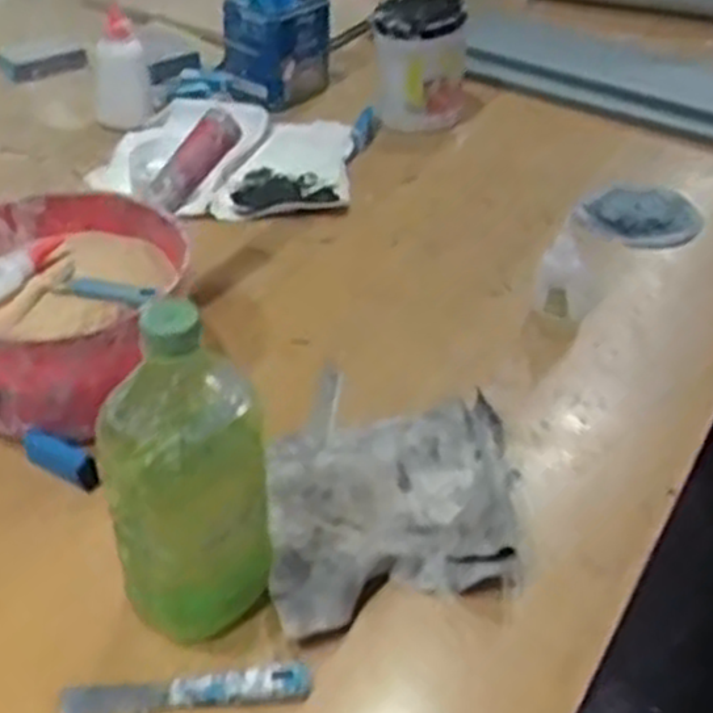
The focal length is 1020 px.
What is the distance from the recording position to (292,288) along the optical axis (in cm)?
92.4

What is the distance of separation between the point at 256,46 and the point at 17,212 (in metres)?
0.442

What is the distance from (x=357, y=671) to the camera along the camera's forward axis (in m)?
0.584

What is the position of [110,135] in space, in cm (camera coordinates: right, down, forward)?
(-28.3, -25.4, 116.8)

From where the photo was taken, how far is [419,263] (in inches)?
36.81

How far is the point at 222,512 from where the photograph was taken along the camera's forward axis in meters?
0.555

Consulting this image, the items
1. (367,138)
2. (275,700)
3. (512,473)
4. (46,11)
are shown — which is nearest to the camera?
(275,700)

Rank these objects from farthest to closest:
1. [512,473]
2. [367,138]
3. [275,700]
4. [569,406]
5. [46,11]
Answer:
[46,11], [367,138], [569,406], [512,473], [275,700]

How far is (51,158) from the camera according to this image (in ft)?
3.582

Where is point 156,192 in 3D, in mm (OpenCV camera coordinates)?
(-158, -130, 802)

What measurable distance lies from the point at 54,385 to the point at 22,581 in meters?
0.132

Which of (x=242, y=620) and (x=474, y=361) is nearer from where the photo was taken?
(x=242, y=620)

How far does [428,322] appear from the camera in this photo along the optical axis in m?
0.874

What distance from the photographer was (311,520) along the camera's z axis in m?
0.680

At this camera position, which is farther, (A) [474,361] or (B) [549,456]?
(A) [474,361]

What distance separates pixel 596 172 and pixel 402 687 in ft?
2.522

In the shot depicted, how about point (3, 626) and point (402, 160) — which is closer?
point (3, 626)

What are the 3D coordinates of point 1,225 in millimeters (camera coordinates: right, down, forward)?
(-282, -105, 802)

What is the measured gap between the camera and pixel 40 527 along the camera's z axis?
26.80 inches

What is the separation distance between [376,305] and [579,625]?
14.47 inches

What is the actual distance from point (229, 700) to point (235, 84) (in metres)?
0.801

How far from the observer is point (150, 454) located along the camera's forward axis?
0.513 metres

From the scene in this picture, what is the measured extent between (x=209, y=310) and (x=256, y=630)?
0.324 m
